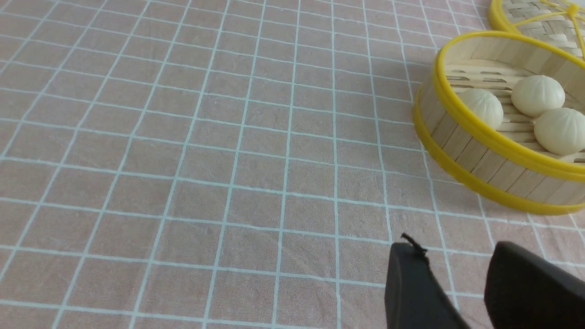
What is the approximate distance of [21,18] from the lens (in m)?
0.470

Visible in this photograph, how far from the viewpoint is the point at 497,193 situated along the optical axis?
40.5cm

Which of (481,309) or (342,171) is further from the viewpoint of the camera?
(342,171)

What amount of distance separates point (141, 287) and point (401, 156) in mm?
275

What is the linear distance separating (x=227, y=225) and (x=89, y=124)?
169 millimetres

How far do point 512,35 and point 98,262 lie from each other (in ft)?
1.686

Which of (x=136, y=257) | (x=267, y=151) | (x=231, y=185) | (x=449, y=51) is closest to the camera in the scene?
(x=136, y=257)

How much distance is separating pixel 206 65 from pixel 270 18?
0.448 feet

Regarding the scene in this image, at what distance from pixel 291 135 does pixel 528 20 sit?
426mm

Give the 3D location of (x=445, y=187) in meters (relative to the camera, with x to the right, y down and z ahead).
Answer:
(0.150, 0.017, 0.413)

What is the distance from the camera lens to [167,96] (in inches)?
16.87

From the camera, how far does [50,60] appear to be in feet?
1.424

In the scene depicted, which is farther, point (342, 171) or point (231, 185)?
point (342, 171)

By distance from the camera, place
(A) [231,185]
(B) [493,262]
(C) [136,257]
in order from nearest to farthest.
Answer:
1. (B) [493,262]
2. (C) [136,257]
3. (A) [231,185]

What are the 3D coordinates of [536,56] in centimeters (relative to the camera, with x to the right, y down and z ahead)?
(29.7, -13.9, 50.9)

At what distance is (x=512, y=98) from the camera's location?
1.548ft

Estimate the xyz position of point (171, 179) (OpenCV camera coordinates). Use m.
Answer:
(-0.109, 0.009, 0.364)

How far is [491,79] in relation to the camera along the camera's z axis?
501 mm

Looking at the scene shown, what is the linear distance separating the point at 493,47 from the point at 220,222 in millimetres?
404

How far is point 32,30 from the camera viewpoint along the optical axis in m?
0.460

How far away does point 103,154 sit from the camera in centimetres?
37.0

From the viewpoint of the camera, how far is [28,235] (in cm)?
31.2

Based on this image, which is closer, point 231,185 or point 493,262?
point 493,262
